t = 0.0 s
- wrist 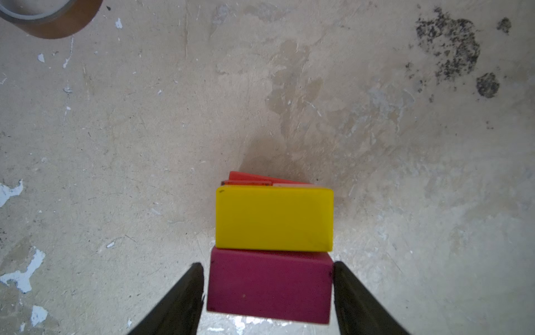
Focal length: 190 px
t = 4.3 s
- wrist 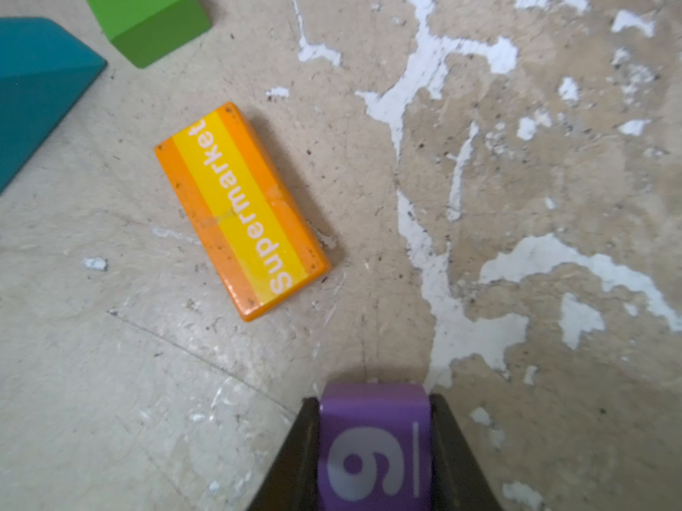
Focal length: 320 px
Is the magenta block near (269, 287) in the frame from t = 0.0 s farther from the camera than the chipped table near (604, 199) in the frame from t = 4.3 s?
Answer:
no
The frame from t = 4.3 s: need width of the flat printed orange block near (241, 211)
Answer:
29 mm
